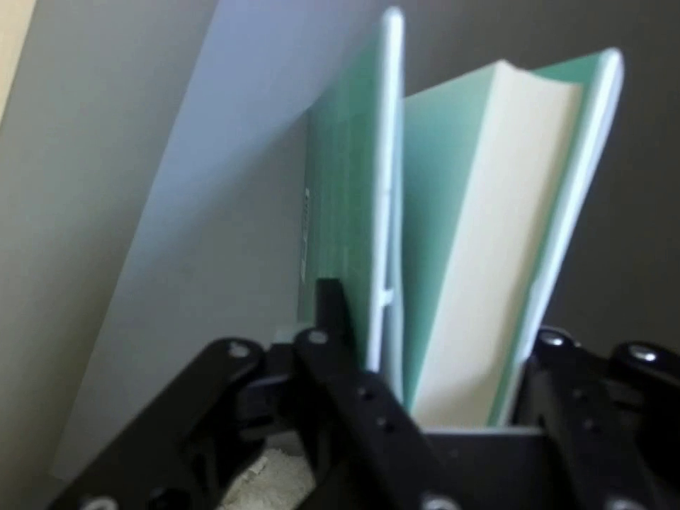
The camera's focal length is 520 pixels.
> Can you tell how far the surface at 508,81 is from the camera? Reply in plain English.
Estimated at 11.0 cm.
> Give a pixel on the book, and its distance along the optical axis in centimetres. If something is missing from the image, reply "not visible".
482,234, 11.8 cm
